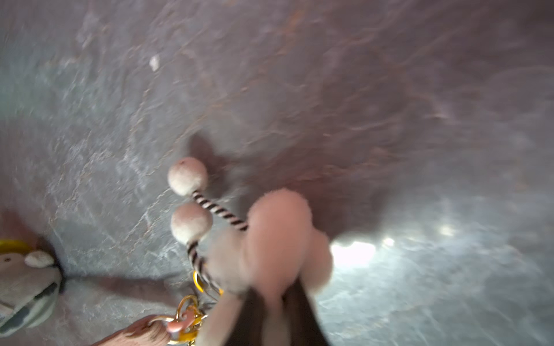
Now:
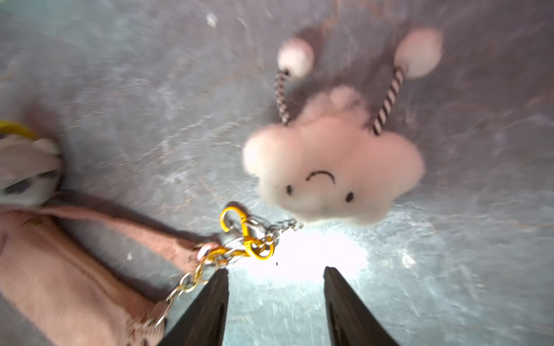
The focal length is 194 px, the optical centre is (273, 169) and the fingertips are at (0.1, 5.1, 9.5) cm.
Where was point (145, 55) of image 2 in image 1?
[99, 125]
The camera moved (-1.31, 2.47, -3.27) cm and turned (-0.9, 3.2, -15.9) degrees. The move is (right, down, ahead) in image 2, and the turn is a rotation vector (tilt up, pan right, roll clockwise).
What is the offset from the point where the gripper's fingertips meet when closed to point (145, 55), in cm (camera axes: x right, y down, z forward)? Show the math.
Match in image 1: (99, 125)
Lens distortion: small
Corrected for the turn = (99, 125) rotated by (0.9, -3.2, 15.9) degrees = (98, 69)
Parallax in x = 98 − 145 = -47 px
Pixels from centre = 98 − 273 = -175 px
Depth = (focal length × move right − pixels from centre × move ahead) / parallax = (194 × (-1.31) − (-175) × (-3.27)) / (-47) = (-254.14 − 572.25) / (-47) = -826.39 / (-47) = 17.6 cm
Right of the camera ≈ -11.6 cm
Down from the camera ≈ -9.6 cm
From the fingertips = (right, down, depth) − fingertips = (-11.6, -9.6, 17.6) − (0.1, 5.1, 9.5) = (-11.7, -14.7, 8.1) cm
Between the fingers? no
